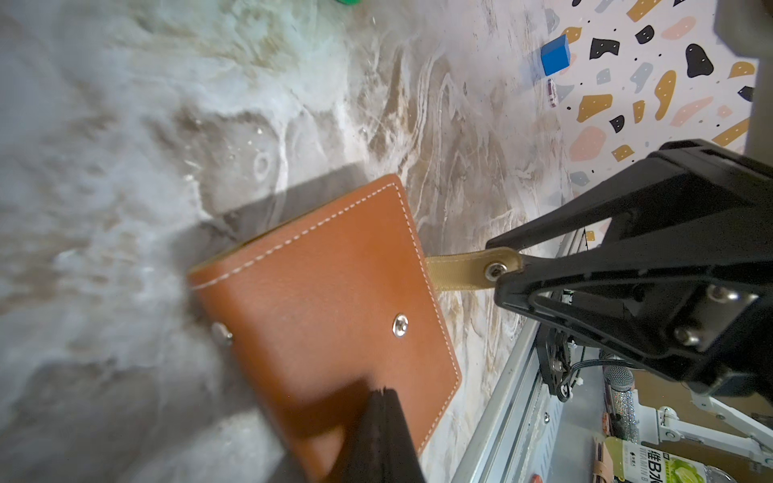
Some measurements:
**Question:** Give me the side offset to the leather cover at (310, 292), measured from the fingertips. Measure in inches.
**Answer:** left 0.8in

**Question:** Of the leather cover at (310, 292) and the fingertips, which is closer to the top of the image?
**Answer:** the leather cover at (310, 292)

